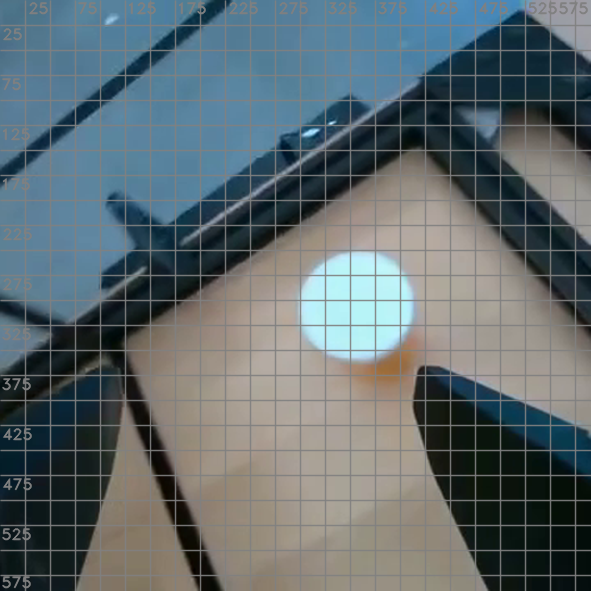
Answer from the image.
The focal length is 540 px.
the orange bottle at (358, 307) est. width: 4.5 centimetres
